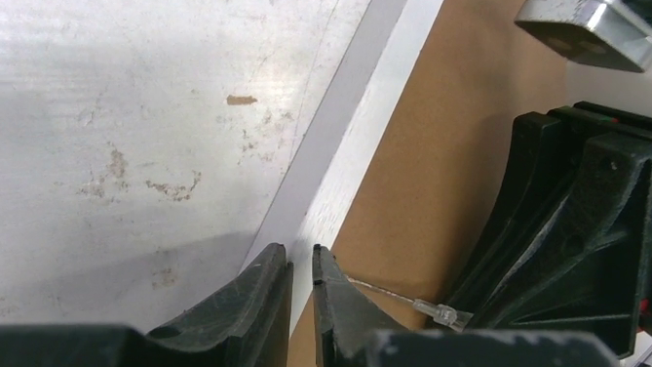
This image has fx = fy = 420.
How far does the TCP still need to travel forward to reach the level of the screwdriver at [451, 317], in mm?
7 mm

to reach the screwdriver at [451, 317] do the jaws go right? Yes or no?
yes

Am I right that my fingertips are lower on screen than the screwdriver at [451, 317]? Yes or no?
no

